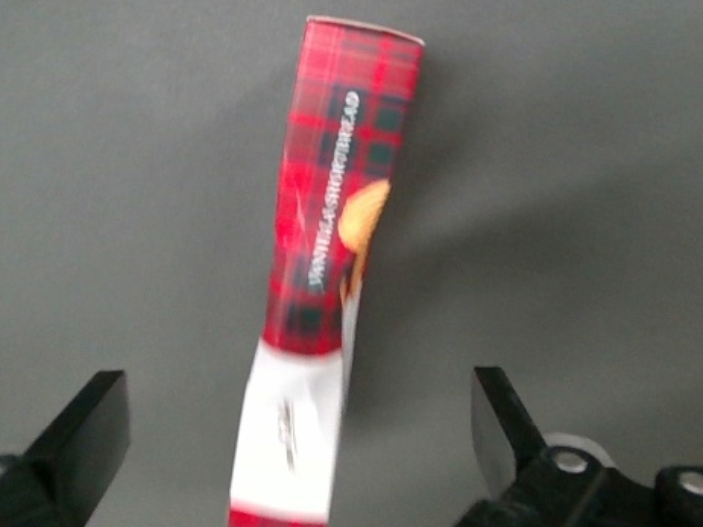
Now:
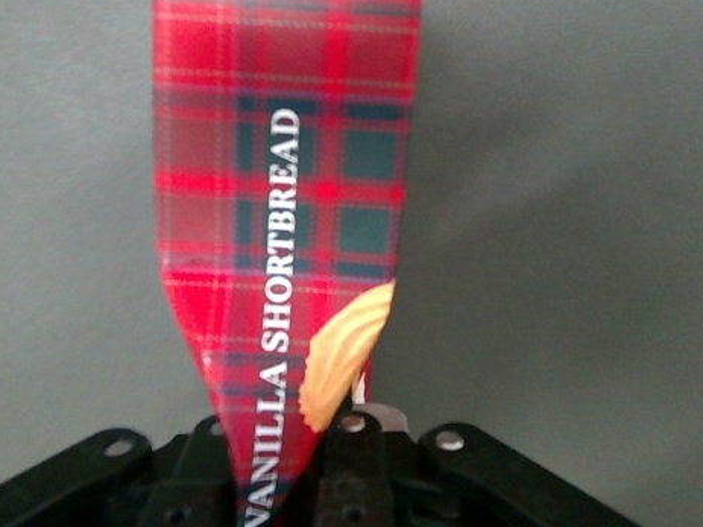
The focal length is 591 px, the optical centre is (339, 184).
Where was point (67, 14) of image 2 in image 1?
[164, 28]
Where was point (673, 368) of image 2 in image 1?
[552, 303]
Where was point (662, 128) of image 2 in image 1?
[552, 137]
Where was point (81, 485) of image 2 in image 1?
on the gripper
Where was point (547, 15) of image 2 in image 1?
[480, 56]
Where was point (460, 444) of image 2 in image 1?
on the gripper
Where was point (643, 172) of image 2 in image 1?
[538, 166]
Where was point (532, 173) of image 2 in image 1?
[464, 160]
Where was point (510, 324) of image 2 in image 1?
[443, 263]
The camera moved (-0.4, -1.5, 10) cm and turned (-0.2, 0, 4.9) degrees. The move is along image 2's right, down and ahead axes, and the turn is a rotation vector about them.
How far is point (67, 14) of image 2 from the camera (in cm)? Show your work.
Same point in image 1: (164, 28)
Lens distortion: small
With the camera's turn undone = (164, 28) rotated by (0.2, 0, -4.9) degrees = (151, 41)
Shift in x = 151 - 67 = 84 px
Pixels from centre = 151 - 339 = -188 px
Depth = (focal length * move right - pixels from centre * move ahead) / shift = (591 * (-0.4) - (-188) * 10) / 84 = (-236.4 - (-1880)) / 84 = 1643.6 / 84 = 19.6 cm
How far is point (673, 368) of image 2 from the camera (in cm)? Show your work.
Same point in image 1: (552, 303)
Lens distortion: small
With the camera's turn undone = (552, 303) rotated by (0.2, 0, -4.9) degrees = (561, 282)
Shift in x = 561 - 673 = -112 px
Pixels from centre = 561 - 339 = 222 px
Depth = (focal length * move right - pixels from centre * move ahead) / shift = (591 * (-0.4) - 222 * 10) / (-112) = (-236.4 - 2220) / (-112) = -2456.4 / (-112) = 21.9 cm
